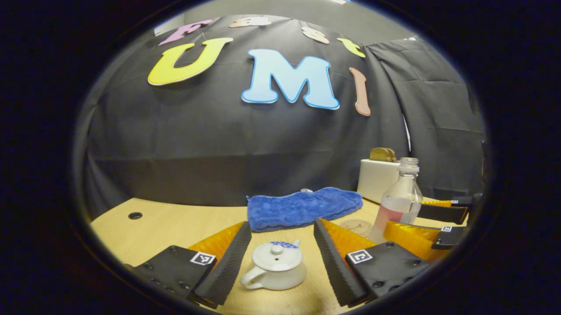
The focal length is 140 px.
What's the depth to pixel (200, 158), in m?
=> Approx. 0.384 m
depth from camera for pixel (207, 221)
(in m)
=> Approx. 0.307 m
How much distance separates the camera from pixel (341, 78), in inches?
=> Approx. 19.5 in
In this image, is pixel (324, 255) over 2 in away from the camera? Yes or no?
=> Yes
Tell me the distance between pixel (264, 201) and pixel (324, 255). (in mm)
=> Approx. 349 mm
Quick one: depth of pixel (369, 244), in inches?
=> Approx. 2.9 in
